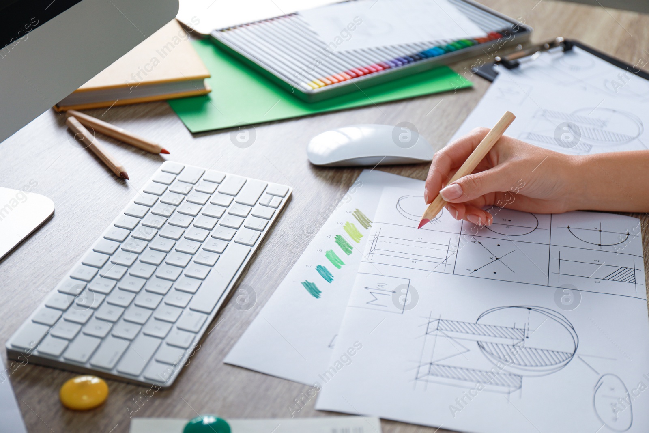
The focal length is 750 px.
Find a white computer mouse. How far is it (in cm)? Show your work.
Position in the image: (368, 147)
Opposite edges: (306, 148), (430, 145)
Span in the image = sqrt((430 - 306)^2 + (148 - 145)^2) = 124 px
Physical span ≈ 11.3 cm
Depth = focal length * physical span / span in the image = 750 * 11.3 / 124 = 68.3 cm
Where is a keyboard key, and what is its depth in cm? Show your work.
Position in the image: (219, 278)
Opposite edges: (196, 310), (243, 245)
Span in the image = sqrt((243 - 196)^2 + (310 - 245)^2) = 80 px
Physical span ≈ 6.0 cm
Depth = focal length * physical span / span in the image = 750 * 6.0 / 80 = 56.2 cm
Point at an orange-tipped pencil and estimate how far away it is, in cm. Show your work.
Position in the image: (470, 163)
Opposite edges: (418, 228), (511, 113)
Span in the image = sqrt((511 - 418)^2 + (228 - 113)^2) = 148 px
Physical span ≈ 12.5 cm
Depth = focal length * physical span / span in the image = 750 * 12.5 / 148 = 63.3 cm
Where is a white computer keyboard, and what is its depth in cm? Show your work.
Position in the image: (154, 278)
Opposite edges: (50, 365), (261, 180)
Span in the image = sqrt((261 - 50)^2 + (365 - 180)^2) = 281 px
Physical span ≈ 20.9 cm
Depth = focal length * physical span / span in the image = 750 * 20.9 / 281 = 55.8 cm
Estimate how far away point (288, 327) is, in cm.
54.8
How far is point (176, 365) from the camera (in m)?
0.517
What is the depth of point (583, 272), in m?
0.592
